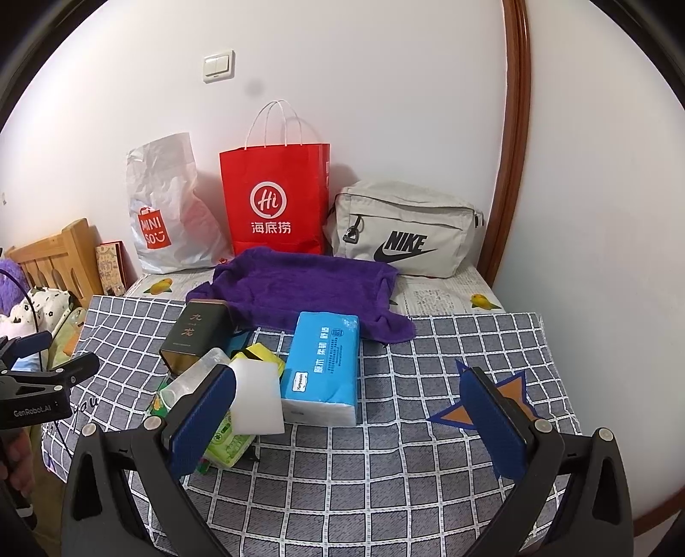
Does the purple towel @ (x=267, y=287) have to move farther from or closer to the camera to get to the grey checked cloth @ (x=396, y=484)?
=> closer
If the purple towel @ (x=267, y=287) stays put, which way does the grey checked cloth @ (x=396, y=484) go to reach it, right or left?
=> left
In image coordinates, is the white sponge block @ (x=255, y=408) located right or left of the grey checked cloth @ (x=396, y=484)?
=> left
The white sponge block @ (x=255, y=408) remains still. In the picture, must the purple towel @ (x=267, y=287) travel down or up to get to it?
=> down
Imagine the robot picked up the blue tissue pack and placed it at the purple towel @ (x=267, y=287). Would it have moved the object closer to the camera or farther from the camera?
=> farther
The purple towel @ (x=267, y=287) is the goal; which way does the white sponge block @ (x=255, y=408) move relative to the camera: farther or closer?
=> farther
Assess: is the blue tissue pack too wide for a finger spread of 5.6 in?
=> nope
Direction in the image for moving the grey checked cloth @ (x=396, y=484) to the purple towel @ (x=267, y=287)? Answer up or down.
=> up
